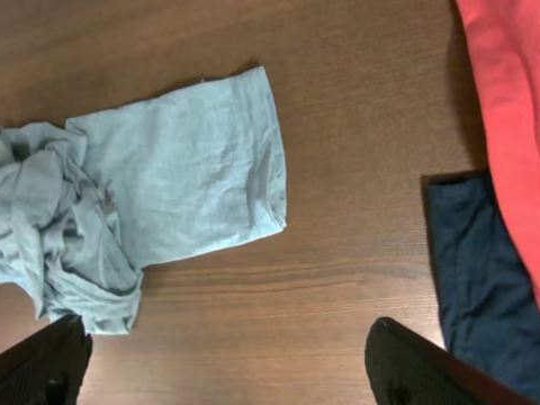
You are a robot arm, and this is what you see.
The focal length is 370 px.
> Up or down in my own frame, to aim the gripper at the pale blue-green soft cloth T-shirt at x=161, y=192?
down
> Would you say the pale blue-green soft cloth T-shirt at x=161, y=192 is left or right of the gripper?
left
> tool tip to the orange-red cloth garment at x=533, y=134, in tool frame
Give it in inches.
right by 9.3 inches, up by 0.1 inches, forward by 8.1 inches
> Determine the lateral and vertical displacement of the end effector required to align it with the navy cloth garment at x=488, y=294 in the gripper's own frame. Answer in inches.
right by 9.0 inches, down by 5.3 inches
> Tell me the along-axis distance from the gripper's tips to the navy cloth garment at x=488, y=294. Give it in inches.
about 7.3 inches
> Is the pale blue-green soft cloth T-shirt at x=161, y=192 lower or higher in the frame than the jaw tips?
higher
